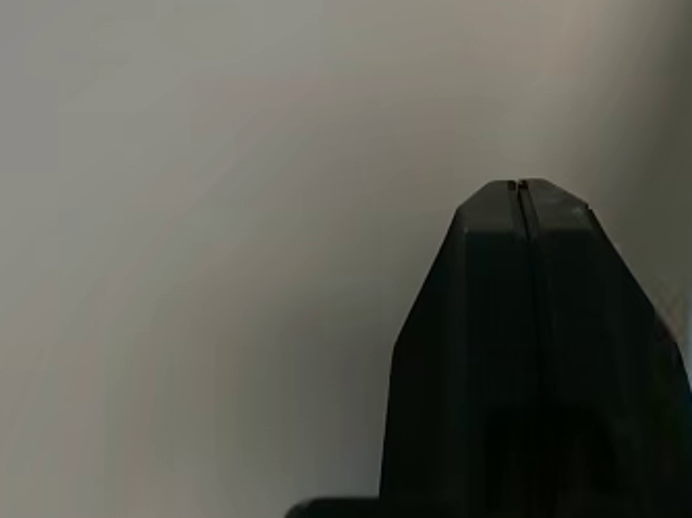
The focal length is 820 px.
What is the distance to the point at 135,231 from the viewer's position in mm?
194

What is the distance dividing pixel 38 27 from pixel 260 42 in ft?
0.20

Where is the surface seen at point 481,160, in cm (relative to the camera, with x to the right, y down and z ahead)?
(2.9, -2.1, 17.3)

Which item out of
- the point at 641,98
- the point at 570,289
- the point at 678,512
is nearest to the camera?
the point at 678,512

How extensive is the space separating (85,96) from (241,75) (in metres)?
0.04

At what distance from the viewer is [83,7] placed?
0.700 feet

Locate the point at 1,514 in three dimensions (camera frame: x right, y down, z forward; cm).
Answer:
(-7.2, 5.3, 18.9)

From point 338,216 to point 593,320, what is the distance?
104mm

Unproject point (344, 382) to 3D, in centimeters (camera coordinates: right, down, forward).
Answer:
(0.0, 2.5, 17.2)

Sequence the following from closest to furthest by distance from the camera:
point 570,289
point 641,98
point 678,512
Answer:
point 678,512 < point 570,289 < point 641,98

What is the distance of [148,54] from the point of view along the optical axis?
20.4cm

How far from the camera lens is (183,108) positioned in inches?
7.79

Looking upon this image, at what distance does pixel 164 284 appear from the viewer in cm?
18.9

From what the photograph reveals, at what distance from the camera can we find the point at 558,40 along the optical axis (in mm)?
173

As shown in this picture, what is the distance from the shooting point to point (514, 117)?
17.3cm

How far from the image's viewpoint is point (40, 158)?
0.678 ft

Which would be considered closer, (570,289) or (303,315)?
(570,289)

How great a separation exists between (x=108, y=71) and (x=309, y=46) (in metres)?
0.05

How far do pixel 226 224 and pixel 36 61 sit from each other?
7.2 cm

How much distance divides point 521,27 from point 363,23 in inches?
1.45

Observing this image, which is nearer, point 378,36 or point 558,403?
point 558,403

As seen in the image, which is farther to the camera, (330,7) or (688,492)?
(330,7)

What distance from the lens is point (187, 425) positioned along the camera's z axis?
18.0 centimetres
